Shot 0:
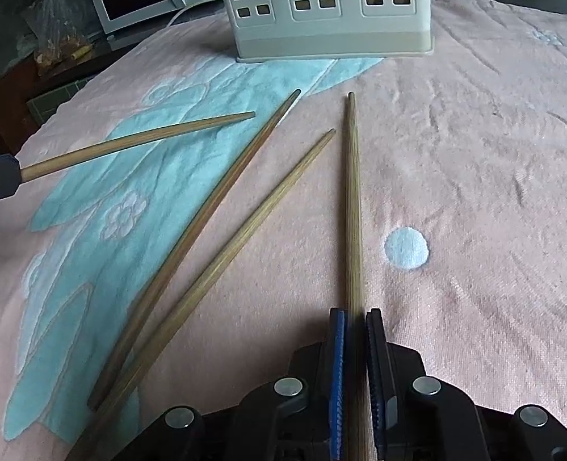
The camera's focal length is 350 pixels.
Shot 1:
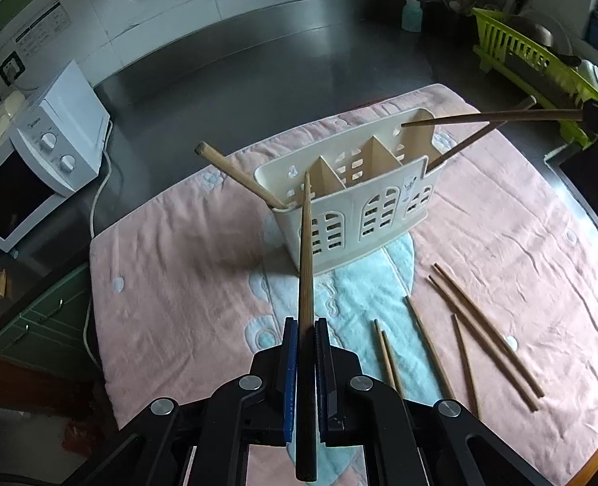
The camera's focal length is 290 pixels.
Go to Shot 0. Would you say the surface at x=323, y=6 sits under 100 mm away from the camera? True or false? false
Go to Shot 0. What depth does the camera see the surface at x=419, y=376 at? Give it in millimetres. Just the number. 84
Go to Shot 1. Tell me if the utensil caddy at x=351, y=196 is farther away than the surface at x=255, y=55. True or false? false
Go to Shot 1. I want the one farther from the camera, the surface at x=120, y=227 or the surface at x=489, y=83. surface at x=489, y=83
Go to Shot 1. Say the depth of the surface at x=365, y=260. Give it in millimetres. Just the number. 344
